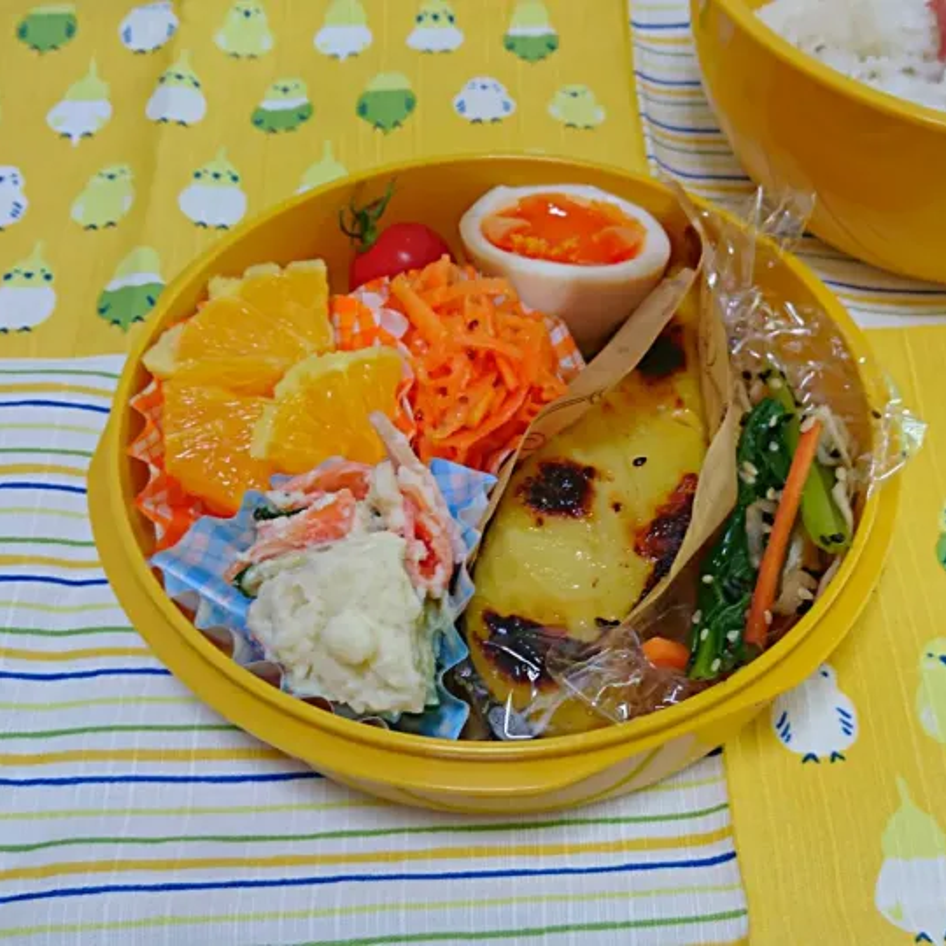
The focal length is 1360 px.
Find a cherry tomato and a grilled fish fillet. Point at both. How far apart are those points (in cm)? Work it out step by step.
Cherry tomato: pixel (386, 242), depth ~ 27.7 cm
Grilled fish fillet: pixel (587, 531), depth ~ 26.0 cm
Offset in the image plane ~ 7.2 cm
Depth offset = 27.7 - 26.0 = 1.7 cm
Total distance = sqrt(offset in the image plane**2 + depth offset**2) = sqrt(7.2**2 + 1.7**2) = 7.4 cm
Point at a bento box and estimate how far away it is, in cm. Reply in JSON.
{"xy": [501, 486], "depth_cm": 25.1}
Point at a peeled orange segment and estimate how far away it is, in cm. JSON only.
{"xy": [249, 330], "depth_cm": 25.3}
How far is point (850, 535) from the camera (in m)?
0.241
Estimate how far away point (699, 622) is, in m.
0.239
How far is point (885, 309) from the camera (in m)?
0.305
